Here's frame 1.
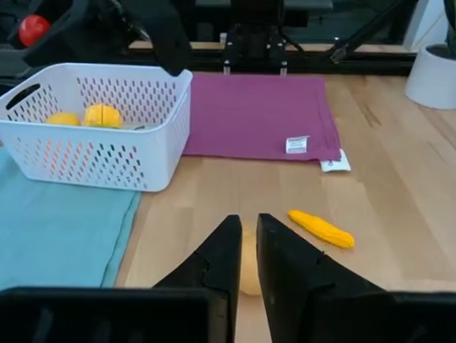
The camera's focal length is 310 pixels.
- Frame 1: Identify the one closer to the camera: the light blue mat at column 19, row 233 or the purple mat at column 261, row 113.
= light blue mat
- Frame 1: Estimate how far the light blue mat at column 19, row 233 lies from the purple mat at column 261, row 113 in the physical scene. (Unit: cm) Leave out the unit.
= 33
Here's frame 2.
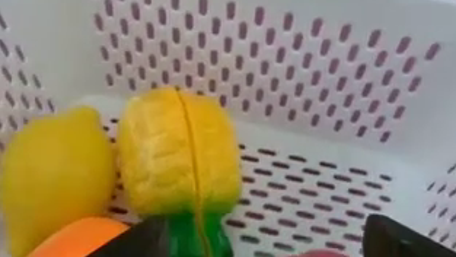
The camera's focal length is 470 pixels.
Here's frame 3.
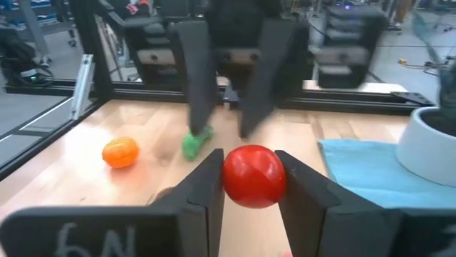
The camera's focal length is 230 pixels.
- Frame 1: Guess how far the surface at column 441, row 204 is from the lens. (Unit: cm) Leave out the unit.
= 32
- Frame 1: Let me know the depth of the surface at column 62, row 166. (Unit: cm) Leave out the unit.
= 31
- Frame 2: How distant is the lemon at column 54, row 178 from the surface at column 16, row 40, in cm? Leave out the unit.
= 5
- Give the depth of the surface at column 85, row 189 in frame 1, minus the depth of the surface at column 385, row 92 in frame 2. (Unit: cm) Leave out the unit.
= 14
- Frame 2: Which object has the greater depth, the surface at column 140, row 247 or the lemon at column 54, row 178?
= lemon at column 54, row 178
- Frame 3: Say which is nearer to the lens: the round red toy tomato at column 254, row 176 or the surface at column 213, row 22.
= round red toy tomato at column 254, row 176
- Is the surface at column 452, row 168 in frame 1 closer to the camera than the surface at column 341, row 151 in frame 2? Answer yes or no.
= no
